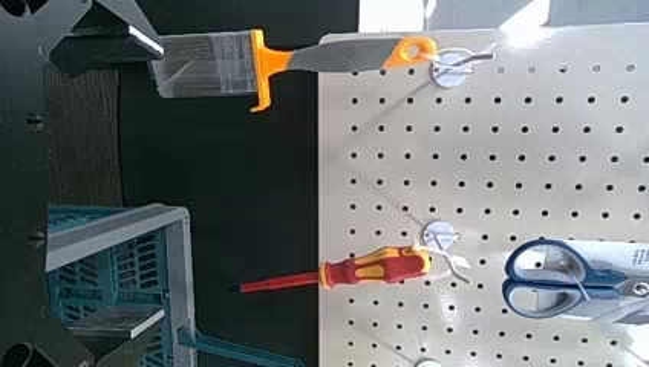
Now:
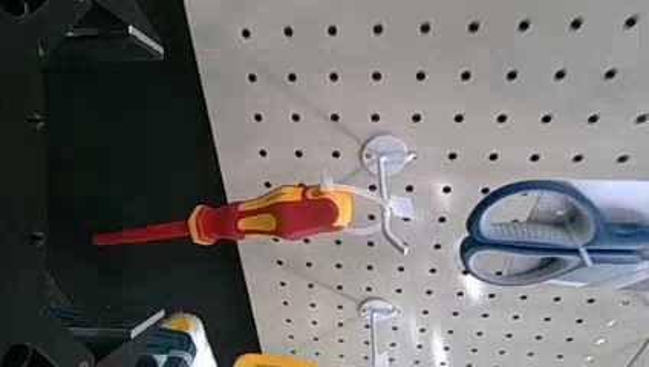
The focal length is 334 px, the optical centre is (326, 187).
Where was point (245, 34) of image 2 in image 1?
[353, 155]
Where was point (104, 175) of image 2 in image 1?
[225, 245]
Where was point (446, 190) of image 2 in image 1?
[482, 262]
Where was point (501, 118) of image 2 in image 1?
[515, 212]
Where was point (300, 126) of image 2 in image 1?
[381, 213]
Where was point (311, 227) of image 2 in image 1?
[408, 272]
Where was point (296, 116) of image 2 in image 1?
[379, 207]
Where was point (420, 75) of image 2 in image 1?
[461, 183]
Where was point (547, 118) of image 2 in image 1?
[545, 212]
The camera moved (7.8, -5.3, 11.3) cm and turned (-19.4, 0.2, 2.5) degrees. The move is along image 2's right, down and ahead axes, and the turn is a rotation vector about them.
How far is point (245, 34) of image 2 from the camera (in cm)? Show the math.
In image 1: (353, 155)
Lens distortion: small
With the camera's turn undone = (353, 155) rotated by (19.4, -0.2, -2.5) degrees = (350, 31)
Disparity in x = 350 − 245 = 105 px
Pixels from centre = 350 − 326 = 24 px
Depth = (focal length × move right − pixels from centre × move ahead) ÷ disparity = (334 × 7.8 − 24 × 11.3) ÷ 105 = (2605.2 − 271.2) ÷ 105 = 2334 ÷ 105 = 22.2 cm
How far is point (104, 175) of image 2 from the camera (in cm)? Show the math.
In image 1: (225, 245)
Lens distortion: small
With the camera's turn undone = (225, 245) rotated by (19.4, -0.2, -2.5) degrees = (224, 135)
Disparity in x = 224 − 104 = 120 px
Pixels from centre = 224 − 326 = -102 px
Depth = (focal length × move right − pixels from centre × move ahead) ÷ disparity = (334 × 7.8 − (-102) × 11.3) ÷ 120 = (2605.2 − (-1152.6)) ÷ 120 = 3757.8 ÷ 120 = 31.3 cm
